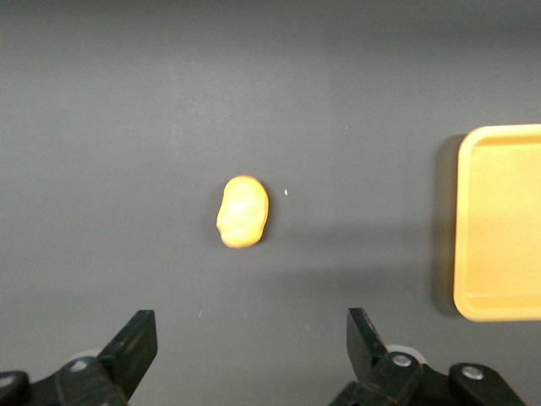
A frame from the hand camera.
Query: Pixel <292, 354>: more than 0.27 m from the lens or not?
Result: yes
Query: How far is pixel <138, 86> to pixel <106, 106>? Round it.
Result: about 0.05 m
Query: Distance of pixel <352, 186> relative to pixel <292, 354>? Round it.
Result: about 0.27 m
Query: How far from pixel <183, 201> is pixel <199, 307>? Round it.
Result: about 0.16 m
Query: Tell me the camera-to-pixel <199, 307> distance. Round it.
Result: about 0.48 m
